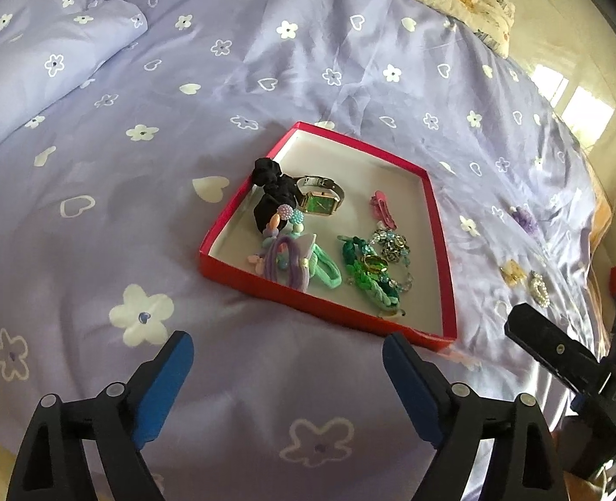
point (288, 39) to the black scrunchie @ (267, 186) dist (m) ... 0.410
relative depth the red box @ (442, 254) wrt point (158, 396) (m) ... 0.192
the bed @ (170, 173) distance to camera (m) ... 0.243
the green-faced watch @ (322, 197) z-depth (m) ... 0.265
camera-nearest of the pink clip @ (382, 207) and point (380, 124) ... pink clip @ (382, 207)
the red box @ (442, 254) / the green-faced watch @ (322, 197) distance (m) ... 0.139
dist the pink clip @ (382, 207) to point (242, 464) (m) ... 0.284
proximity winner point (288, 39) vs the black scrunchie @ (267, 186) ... black scrunchie @ (267, 186)
